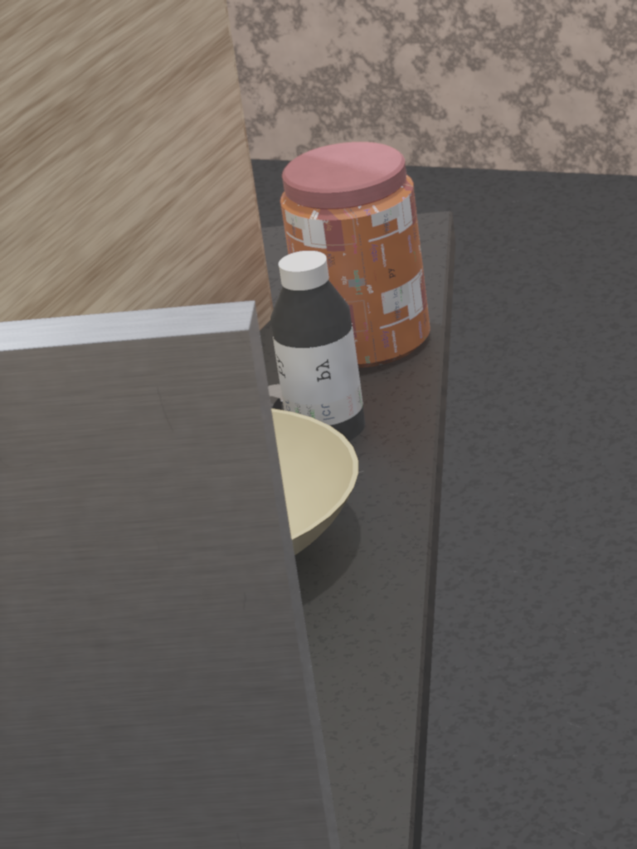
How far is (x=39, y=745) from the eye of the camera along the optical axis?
0.827 metres

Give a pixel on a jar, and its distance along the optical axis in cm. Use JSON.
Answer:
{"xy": [362, 241], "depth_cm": 162.6}

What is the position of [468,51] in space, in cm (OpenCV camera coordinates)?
(24.3, -60.5, 401.6)

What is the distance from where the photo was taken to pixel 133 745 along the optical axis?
824 mm

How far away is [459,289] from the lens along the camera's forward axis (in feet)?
12.169

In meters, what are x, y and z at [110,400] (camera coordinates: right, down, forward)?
(-0.064, -0.007, 0.762)

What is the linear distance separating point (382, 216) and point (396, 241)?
0.075 ft

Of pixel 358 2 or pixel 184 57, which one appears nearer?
pixel 184 57

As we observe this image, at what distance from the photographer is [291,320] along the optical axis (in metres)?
1.548

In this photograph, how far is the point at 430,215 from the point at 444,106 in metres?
2.228

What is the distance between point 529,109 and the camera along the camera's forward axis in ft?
13.195

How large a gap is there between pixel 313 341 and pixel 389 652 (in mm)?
259

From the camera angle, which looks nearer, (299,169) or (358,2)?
(299,169)

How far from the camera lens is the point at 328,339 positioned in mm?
1551

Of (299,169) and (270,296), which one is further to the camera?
(270,296)

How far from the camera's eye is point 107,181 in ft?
5.058

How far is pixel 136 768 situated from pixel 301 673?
69 millimetres

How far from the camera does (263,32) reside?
4151mm
